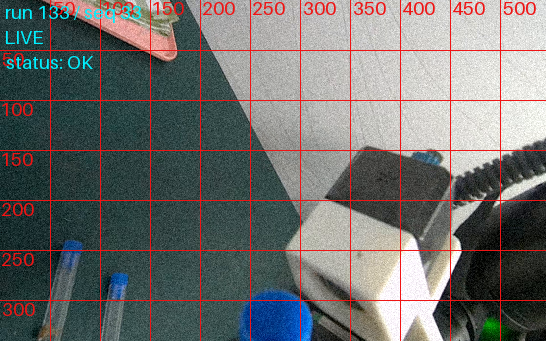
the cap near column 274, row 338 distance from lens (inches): 2.6
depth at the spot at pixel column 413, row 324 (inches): 4.2
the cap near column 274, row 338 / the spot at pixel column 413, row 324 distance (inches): 2.4
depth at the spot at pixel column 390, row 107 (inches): 24.6
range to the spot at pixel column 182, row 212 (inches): 16.9
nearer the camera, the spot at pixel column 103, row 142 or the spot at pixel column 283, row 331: spot at pixel column 283, row 331
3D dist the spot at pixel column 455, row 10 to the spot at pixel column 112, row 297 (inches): 24.6
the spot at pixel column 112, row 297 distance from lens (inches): 12.1
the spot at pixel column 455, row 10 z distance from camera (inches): 21.5
